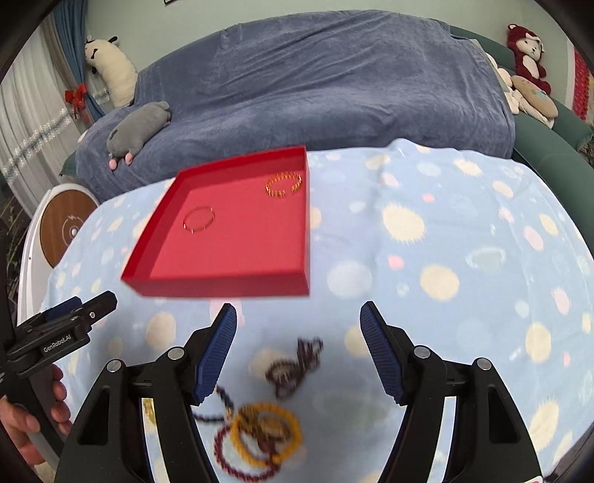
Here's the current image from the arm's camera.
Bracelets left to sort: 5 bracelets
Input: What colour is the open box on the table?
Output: The open box is red.
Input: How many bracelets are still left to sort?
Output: There are 5 bracelets left to sort.
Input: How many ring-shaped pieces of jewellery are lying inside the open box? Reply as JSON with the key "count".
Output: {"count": 2}
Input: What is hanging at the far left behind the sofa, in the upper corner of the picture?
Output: It is a curtain, with a sheer white part and a blue part.
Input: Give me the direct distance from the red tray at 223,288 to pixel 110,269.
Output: 11.4 inches
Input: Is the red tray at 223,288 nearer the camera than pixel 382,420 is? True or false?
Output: false
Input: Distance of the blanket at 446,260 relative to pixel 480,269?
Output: 2.0 inches
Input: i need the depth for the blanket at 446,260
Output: 9.1 inches
